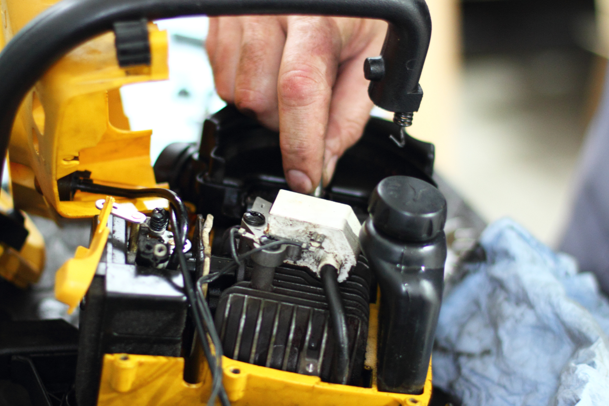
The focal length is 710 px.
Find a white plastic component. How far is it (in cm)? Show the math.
Pixel: (316, 230)
Edge pixels: (274, 200), (355, 257)
Size in pixels = √((355 − 274)² + (257 − 200)²) = 99 px
True size ≈ 4.2 cm
Distance from the camera = focal length × true size / size in pixels = 710 × 4.2 / 99 = 30.1 cm
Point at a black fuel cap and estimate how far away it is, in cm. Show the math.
Pixel: (408, 208)
Edge pixels: (371, 198), (445, 220)
Size in pixels = √((445 − 371)² + (220 − 198)²) = 77 px
True size ≈ 3.1 cm
Distance from the camera = focal length × true size / size in pixels = 710 × 3.1 / 77 = 28.6 cm
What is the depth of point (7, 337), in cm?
32.7
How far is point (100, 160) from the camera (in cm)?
34.6
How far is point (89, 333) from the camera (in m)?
0.281
